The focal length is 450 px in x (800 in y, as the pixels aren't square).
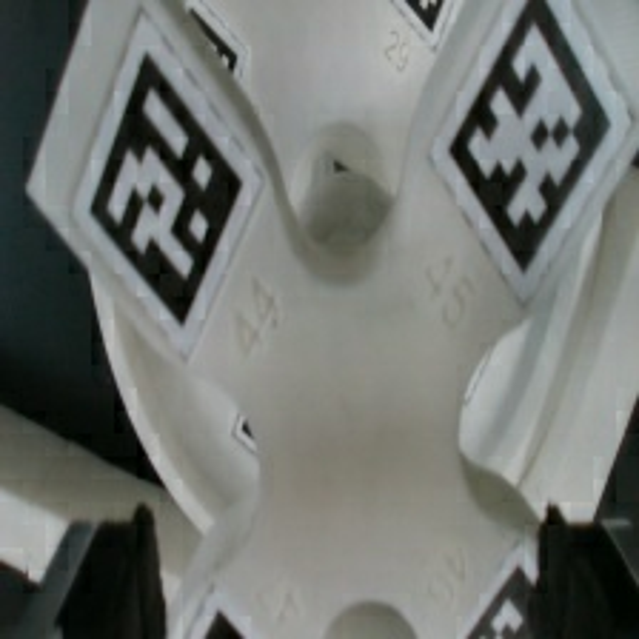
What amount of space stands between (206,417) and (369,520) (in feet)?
0.44

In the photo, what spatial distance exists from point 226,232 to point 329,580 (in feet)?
0.15

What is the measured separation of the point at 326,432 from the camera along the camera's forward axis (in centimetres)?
8.9

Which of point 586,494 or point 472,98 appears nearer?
point 472,98

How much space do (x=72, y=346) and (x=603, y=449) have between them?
230 mm

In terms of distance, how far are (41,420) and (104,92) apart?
0.566ft

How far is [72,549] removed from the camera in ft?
0.24

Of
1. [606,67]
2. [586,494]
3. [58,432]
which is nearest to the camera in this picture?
[606,67]

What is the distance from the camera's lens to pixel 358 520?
0.09m

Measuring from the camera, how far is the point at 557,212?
8.1 centimetres

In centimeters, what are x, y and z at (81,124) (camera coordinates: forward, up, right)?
(7.8, 1.9, -4.2)

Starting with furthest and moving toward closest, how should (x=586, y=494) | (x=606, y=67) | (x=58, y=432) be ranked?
(x=58, y=432)
(x=586, y=494)
(x=606, y=67)

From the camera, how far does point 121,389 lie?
0.19m

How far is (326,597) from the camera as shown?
0.10 m

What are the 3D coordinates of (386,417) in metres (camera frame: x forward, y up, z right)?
(0.089, -0.012, 0.012)

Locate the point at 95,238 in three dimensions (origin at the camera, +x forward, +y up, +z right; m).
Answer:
(0.082, 0.008, -0.042)

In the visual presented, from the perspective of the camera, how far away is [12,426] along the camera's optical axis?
20.8 cm

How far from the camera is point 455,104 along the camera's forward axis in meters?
0.08

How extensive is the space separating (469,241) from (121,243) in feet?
0.21

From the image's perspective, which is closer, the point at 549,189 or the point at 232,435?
the point at 549,189

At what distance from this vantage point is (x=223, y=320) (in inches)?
3.35
